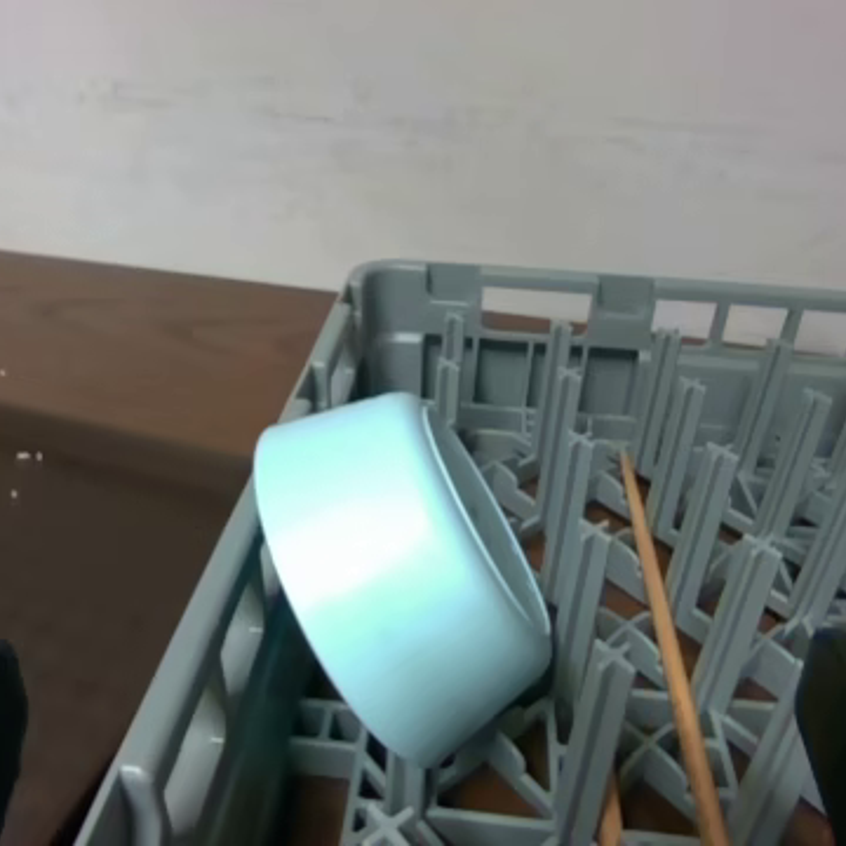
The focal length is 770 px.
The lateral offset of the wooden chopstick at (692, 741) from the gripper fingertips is 9.5 cm to the right.
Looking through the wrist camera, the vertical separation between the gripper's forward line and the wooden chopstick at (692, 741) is 13.7 cm down.
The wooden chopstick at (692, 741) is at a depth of 25.9 cm.
